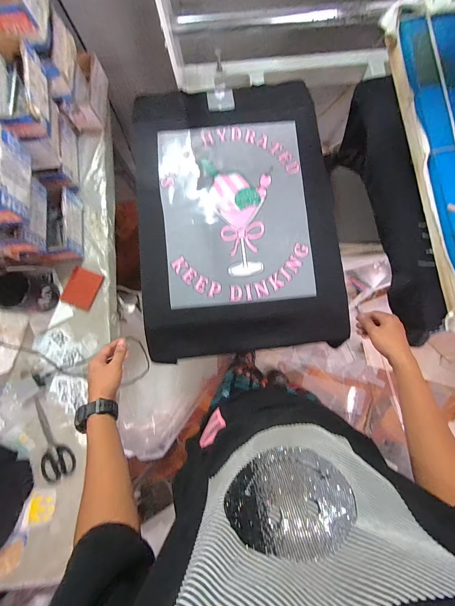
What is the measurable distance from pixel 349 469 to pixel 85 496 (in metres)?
0.357

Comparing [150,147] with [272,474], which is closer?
[272,474]

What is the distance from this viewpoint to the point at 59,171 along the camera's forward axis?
0.660 meters

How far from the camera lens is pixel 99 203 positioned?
0.723 meters

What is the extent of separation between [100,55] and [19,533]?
1.170 metres

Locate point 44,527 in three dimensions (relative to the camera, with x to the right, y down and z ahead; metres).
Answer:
(-0.387, 0.479, 0.619)

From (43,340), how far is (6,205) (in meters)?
0.320

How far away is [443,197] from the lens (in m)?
0.417

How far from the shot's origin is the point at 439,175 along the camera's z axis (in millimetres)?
426

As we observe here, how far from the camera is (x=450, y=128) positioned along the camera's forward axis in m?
0.429

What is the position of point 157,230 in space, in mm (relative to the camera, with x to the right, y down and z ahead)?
(-138, -151, 557)

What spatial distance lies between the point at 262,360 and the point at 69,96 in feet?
3.887

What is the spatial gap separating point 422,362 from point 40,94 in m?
1.721

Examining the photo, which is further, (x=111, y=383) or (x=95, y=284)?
(x=95, y=284)

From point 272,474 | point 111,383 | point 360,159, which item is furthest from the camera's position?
point 360,159

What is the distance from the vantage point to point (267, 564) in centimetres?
21.8

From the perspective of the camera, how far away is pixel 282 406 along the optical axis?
0.568 metres

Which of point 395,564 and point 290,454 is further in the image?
point 290,454

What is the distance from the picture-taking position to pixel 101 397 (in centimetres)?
48.5

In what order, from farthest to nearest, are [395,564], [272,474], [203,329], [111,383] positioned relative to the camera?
[203,329] > [111,383] > [272,474] > [395,564]

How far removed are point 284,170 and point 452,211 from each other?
0.316 meters

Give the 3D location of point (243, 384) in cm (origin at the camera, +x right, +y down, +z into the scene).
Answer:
(4.3, 19.0, 64.3)

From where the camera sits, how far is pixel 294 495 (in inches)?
10.68
